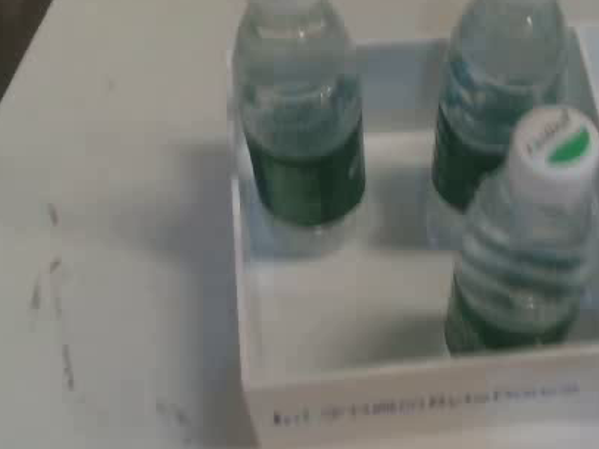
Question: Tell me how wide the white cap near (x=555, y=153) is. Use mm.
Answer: Just about 31 mm.

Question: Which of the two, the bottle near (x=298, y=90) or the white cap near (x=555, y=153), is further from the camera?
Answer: The bottle is the farther one.

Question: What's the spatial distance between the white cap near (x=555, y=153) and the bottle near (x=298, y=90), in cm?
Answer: Roughly 13.0 cm.

